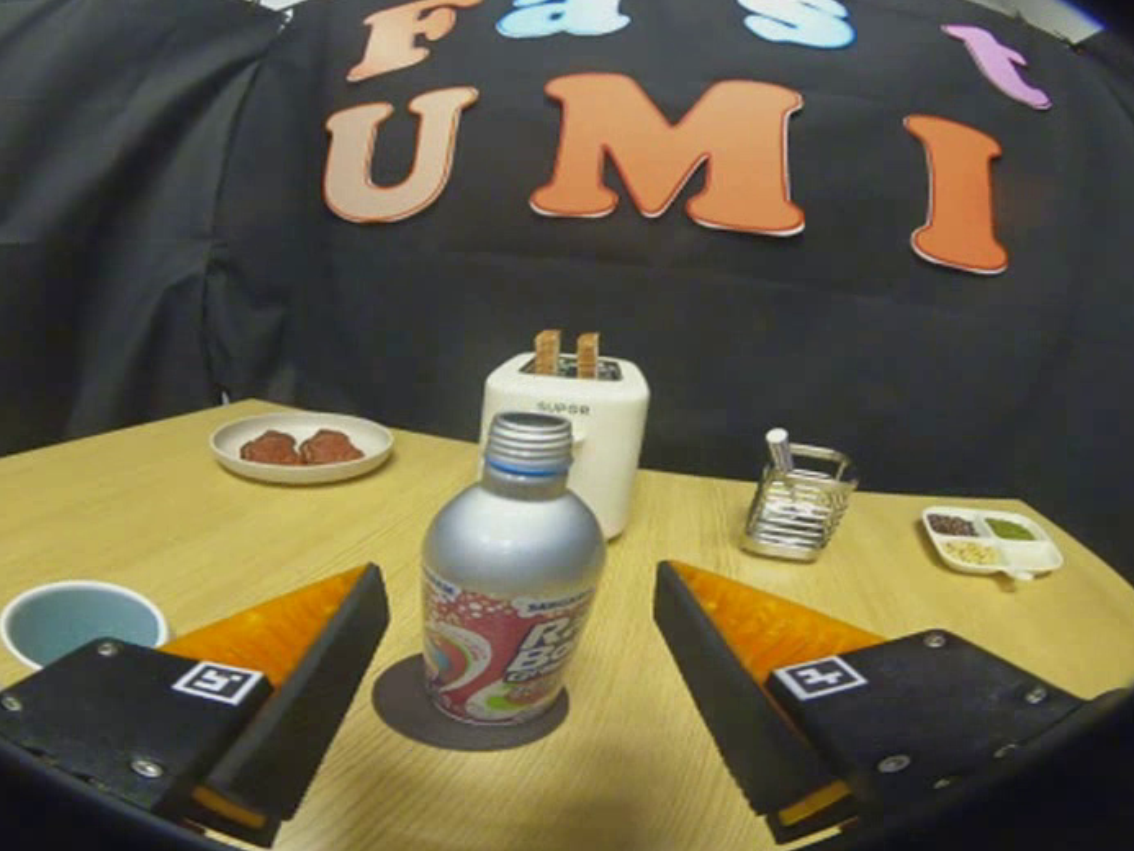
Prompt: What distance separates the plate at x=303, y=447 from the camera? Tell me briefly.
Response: 0.581 m, roughly.

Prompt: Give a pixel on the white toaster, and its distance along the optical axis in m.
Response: x=589, y=434, 0.411 m

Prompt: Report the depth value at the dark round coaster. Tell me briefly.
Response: Approximately 0.215 m.

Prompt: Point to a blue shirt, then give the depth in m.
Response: I can't see the blue shirt here.

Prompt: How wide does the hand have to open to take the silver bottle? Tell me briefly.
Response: About 0.067 m, judging by the image.

